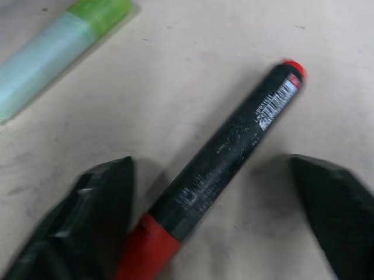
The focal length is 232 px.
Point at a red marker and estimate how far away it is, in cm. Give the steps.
Position in the image: (225, 154)
Edge pixels: (191, 159), (226, 185)
Size in the image = √((226 - 191)² + (185 - 159)²) = 44 px
Real size ≈ 1.7 cm
Depth = focal length · real size / size in the image = 232 · 1.7 / 44 = 9.0 cm
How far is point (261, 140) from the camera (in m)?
0.099
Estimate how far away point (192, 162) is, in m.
0.094
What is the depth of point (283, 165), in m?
0.100
